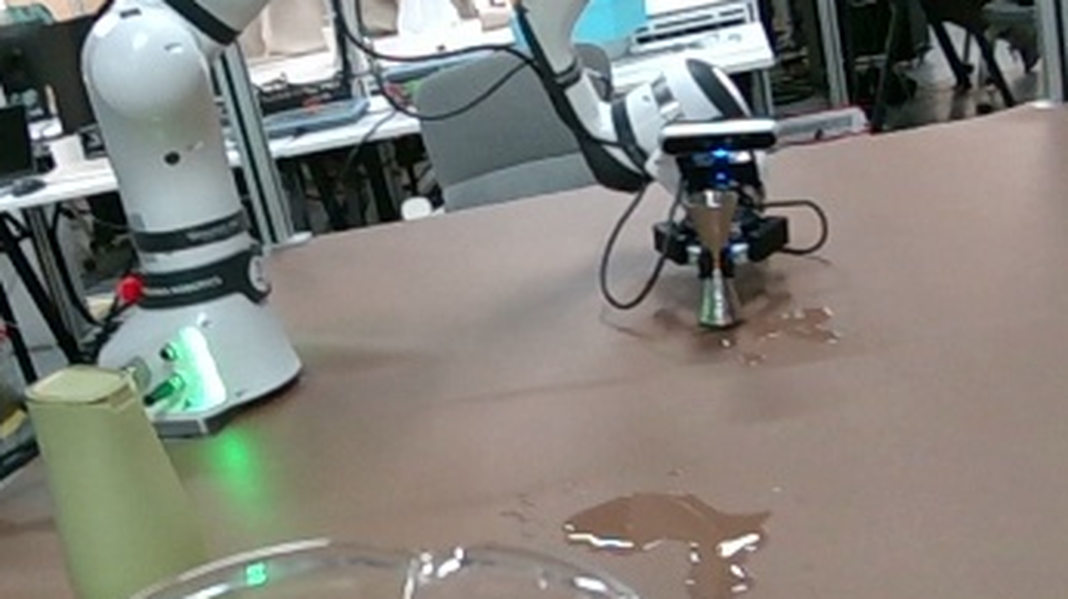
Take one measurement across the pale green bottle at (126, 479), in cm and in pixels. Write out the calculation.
True size ≈ 5.7 cm
Endpoints: (58, 502), (172, 464)
Size in the image = sqrt((172 - 58)^2 + (502 - 464)^2) = 120 px
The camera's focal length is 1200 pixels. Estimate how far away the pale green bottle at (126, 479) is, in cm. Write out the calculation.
Distance from the camera = focal length * true size / size in the image = 1200 * 5.7 / 120 = 57.0 cm
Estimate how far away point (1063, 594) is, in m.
0.64
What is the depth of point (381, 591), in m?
0.15
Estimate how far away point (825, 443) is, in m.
0.86
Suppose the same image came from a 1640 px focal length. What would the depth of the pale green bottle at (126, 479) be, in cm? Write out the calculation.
Distance from the camera = focal length * true size / size in the image = 1640 * 5.7 / 120 = 77.9 cm
